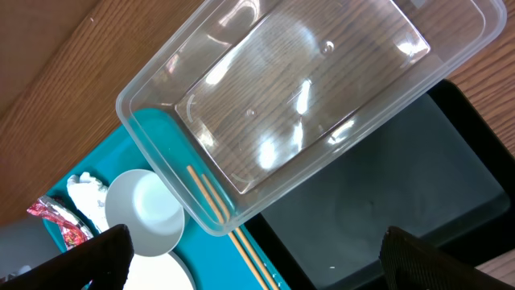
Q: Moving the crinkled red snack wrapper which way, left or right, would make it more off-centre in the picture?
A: left
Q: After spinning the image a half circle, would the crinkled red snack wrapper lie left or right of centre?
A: right
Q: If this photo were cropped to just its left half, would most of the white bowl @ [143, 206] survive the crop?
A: yes
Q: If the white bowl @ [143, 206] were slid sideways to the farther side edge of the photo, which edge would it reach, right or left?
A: right
